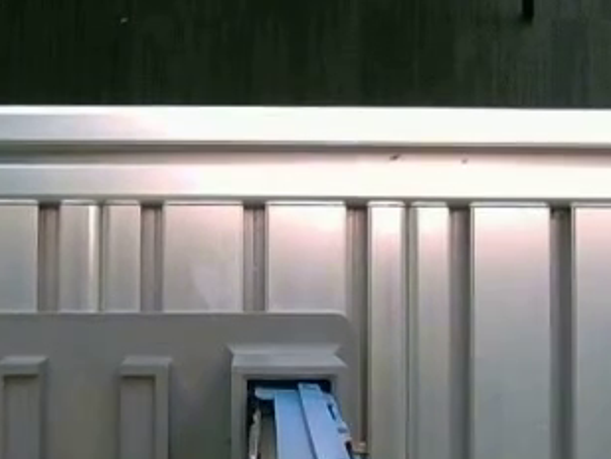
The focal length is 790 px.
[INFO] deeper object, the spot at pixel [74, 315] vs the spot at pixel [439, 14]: spot at pixel [439, 14]
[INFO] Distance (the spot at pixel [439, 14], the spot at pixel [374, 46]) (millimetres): 107
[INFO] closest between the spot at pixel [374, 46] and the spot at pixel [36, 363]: spot at pixel [36, 363]
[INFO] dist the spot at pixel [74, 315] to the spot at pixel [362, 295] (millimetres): 110
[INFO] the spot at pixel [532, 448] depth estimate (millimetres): 306
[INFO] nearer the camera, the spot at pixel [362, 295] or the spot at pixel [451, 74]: spot at pixel [362, 295]
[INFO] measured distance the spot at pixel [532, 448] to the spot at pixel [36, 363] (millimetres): 191
